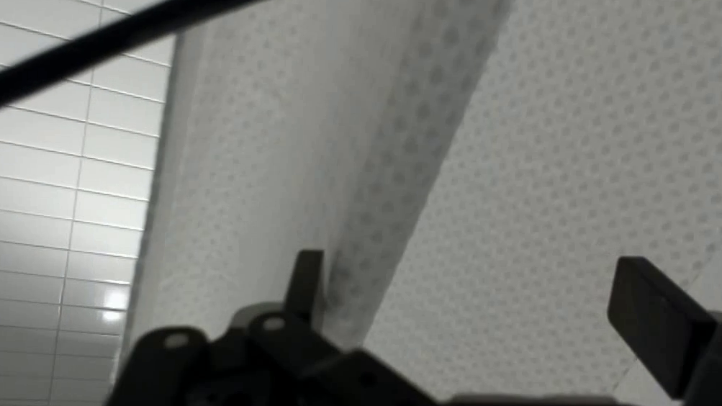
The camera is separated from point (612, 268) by 222 millimeters.
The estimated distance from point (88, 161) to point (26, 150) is 109 millimeters.
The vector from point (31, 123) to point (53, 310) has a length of 449 millimeters.
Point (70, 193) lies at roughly 1114 millimeters from the camera.
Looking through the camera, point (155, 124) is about 1093 millimeters away.
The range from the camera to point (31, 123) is 1035 millimeters.
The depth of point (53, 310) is 1225 millimeters.
